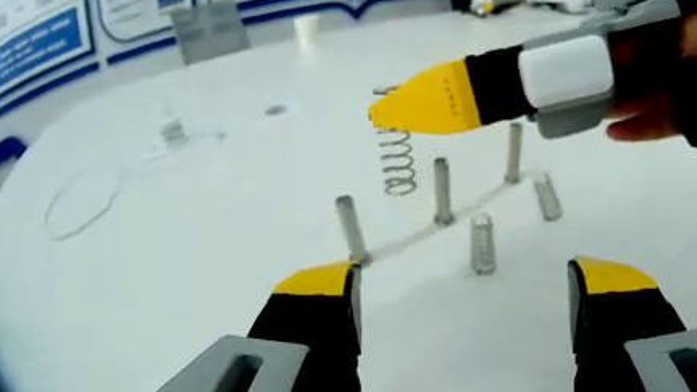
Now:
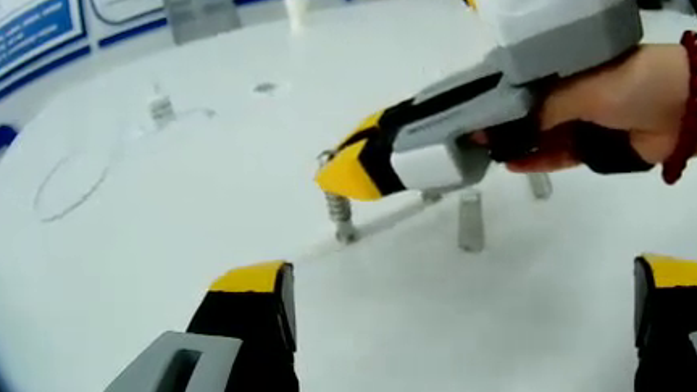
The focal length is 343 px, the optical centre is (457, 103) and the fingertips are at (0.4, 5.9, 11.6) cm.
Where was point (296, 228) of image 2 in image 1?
[308, 251]
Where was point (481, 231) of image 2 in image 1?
[492, 254]
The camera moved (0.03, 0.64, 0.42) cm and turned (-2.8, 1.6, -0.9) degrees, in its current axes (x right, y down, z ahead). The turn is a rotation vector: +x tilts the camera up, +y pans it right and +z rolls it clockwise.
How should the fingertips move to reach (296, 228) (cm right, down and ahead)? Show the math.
In image 1: (308, 251)
Lens distortion: too large to triangulate
Depth by eye: about 22.5 cm
Right of the camera: about -12.2 cm
Down from the camera: about 9.4 cm
Offset = (right, down, depth) - fingertips = (-12.2, 9.4, 22.5) - (0.4, 5.9, 11.6) = (-12.6, 3.5, 10.9) cm
Would closing now pinch that exact spot? no
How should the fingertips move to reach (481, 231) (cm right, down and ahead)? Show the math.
In image 1: (492, 254)
Lens distortion: small
Corrected for the turn = (492, 254) rotated by (2.8, -1.6, 0.9) degrees = (480, 235)
Parallax in y = 235 - 231 = 4 px, too small to triangulate
Depth by eye: about 22.7 cm
Right of the camera: about 1.6 cm
Down from the camera: about 8.9 cm
Offset = (right, down, depth) - fingertips = (1.6, 8.9, 22.7) - (0.4, 5.9, 11.6) = (1.2, 3.0, 11.1) cm
Would closing now pinch that exact spot? no
